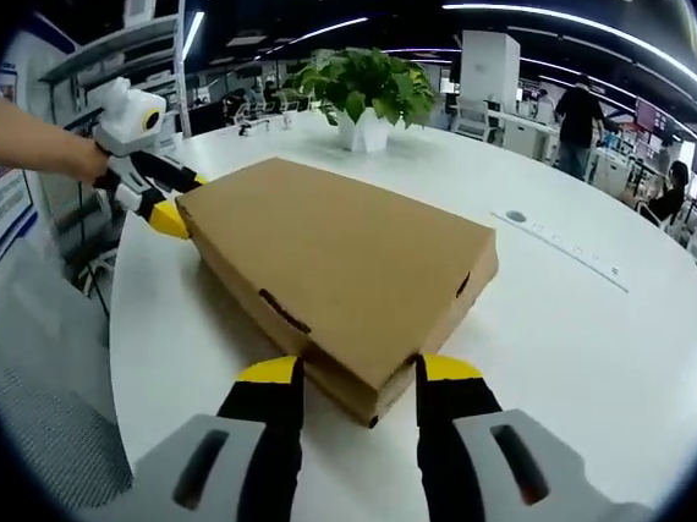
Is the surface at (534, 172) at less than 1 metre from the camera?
Yes

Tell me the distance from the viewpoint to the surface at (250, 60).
About 4.678 metres

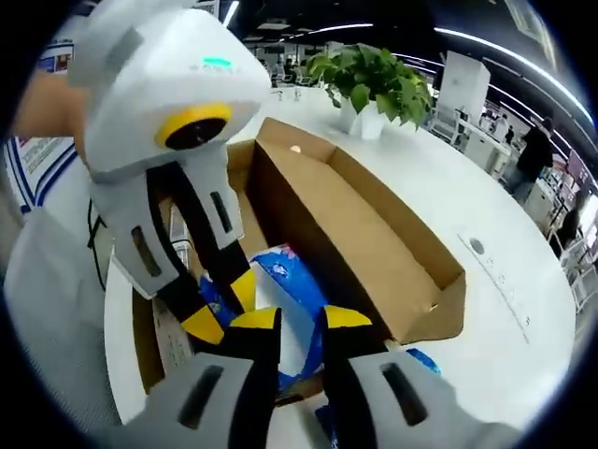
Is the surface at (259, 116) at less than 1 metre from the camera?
Yes

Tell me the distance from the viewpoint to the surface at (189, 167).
About 0.090 metres

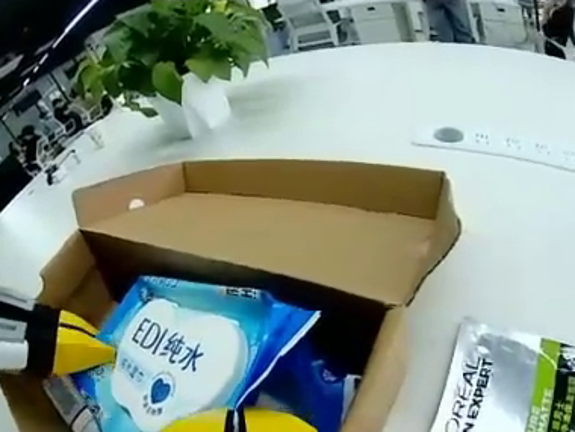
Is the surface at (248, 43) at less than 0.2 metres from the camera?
No

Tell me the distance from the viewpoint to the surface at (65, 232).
About 0.498 metres

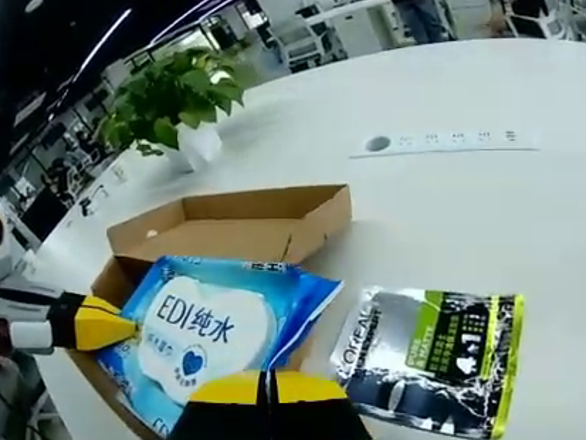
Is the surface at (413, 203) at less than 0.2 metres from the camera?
No

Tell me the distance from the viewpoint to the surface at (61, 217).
About 2.189 metres

